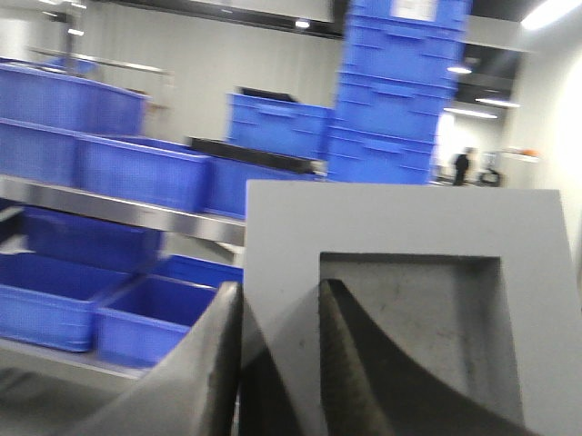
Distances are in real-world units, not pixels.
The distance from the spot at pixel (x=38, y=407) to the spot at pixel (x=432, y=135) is 1.69 m.
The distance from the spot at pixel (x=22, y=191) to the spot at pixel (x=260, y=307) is 1.30 m.
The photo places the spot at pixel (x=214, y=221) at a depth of 1.16 m.
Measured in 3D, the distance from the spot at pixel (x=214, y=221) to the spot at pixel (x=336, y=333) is 1.08 m.
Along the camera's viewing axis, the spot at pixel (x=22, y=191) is 1.22 m out.
